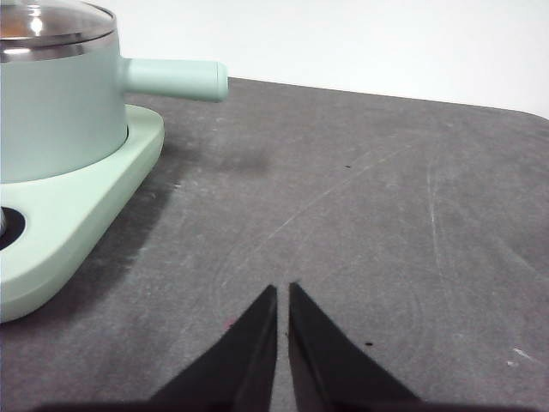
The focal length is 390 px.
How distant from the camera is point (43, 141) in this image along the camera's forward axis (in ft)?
0.846

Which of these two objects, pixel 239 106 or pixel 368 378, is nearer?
pixel 368 378

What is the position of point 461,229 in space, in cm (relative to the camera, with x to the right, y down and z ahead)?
(17.1, 2.4, 36.8)

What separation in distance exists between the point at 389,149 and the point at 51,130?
38.3 cm

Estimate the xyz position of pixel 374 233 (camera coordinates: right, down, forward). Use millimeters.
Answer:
(84, 26, 350)

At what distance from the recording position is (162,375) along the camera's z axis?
219mm

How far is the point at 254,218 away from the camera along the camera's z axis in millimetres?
350

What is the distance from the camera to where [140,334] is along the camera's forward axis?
239 millimetres

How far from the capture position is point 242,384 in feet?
0.233

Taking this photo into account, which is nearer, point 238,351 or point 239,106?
point 238,351

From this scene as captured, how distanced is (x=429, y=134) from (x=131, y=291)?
46.4 centimetres

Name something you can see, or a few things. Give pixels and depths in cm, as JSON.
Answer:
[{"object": "bare tabletop", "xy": [385, 223], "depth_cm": 36.3}]

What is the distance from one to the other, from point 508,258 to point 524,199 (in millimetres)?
124

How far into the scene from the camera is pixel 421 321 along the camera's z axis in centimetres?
27.0

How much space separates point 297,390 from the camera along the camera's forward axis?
10.5cm

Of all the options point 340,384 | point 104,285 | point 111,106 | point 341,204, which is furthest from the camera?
point 341,204

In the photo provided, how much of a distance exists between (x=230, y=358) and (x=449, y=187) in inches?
16.06

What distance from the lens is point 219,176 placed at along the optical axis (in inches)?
15.94
